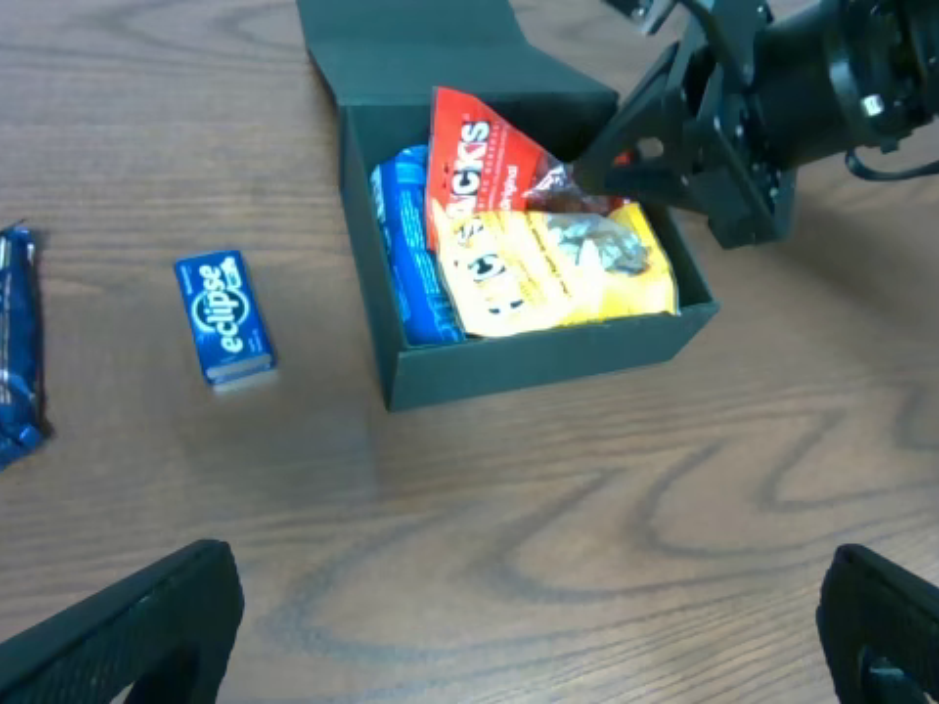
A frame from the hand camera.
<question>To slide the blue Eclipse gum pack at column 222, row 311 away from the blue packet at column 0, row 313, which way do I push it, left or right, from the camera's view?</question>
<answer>Right</answer>
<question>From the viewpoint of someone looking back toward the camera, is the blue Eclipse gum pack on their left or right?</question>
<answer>Right</answer>
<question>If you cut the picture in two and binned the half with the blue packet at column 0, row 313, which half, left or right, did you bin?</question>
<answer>Left</answer>
